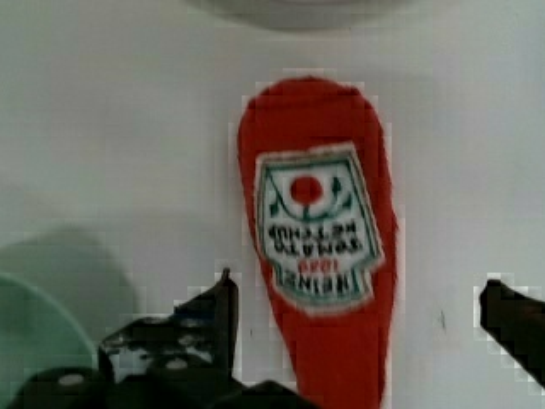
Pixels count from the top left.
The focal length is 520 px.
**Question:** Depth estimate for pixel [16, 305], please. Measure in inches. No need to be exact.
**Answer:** approximately 9 in

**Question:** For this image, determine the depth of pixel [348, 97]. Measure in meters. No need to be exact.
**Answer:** approximately 0.22 m

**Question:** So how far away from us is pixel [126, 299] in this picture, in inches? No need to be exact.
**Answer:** approximately 9 in

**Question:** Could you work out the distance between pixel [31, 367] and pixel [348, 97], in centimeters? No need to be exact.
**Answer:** approximately 19 cm

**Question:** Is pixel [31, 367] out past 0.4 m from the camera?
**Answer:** no

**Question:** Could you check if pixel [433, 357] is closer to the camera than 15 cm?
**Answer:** no

